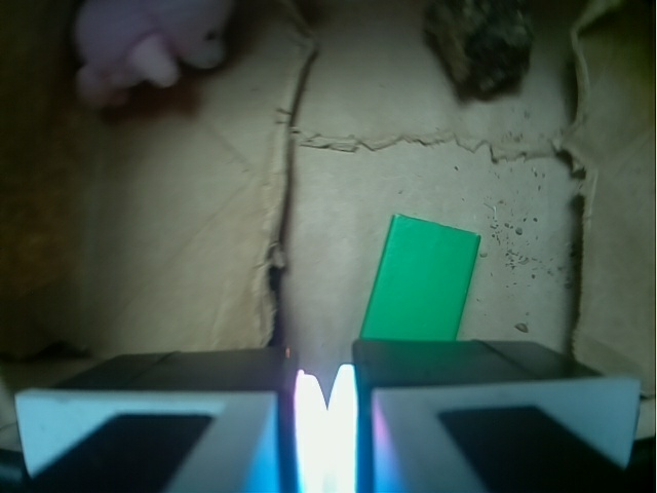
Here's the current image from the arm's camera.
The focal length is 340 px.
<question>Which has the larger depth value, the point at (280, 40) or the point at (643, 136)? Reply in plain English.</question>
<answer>Between the point at (280, 40) and the point at (643, 136), the greater distance from the camera belongs to the point at (280, 40).</answer>
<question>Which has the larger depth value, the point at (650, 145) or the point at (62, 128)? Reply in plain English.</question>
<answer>Between the point at (650, 145) and the point at (62, 128), the greater distance from the camera belongs to the point at (62, 128).</answer>
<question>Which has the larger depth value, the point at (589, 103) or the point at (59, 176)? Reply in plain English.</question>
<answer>Between the point at (589, 103) and the point at (59, 176), the greater distance from the camera belongs to the point at (59, 176).</answer>
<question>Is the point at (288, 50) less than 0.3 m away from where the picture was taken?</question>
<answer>Yes</answer>
